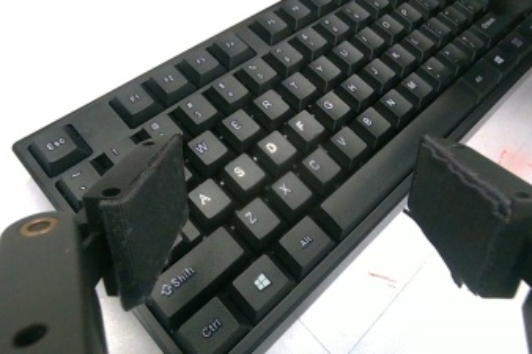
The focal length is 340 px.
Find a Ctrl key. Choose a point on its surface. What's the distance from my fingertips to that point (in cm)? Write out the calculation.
Where the fingertips would meet: pixel (290, 174), depth ≈ 10.8 cm
Ctrl key: pixel (211, 332), depth ≈ 11.9 cm
Forward = object depth - fingertip depth = 11.9 - 10.8 = 1.1 cm
Right of the fingertips ≈ -2.7 cm
Down from the fingertips ≈ 5.5 cm
Total distance = √(forward² + right² + down²) = √(1.1² + (-2.7)² + 5.5²) = 6.2 cm
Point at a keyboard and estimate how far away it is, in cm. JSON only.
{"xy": [301, 101], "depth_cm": 16.5}
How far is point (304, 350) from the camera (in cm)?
13.6
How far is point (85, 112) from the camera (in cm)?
15.2
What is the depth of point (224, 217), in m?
0.140
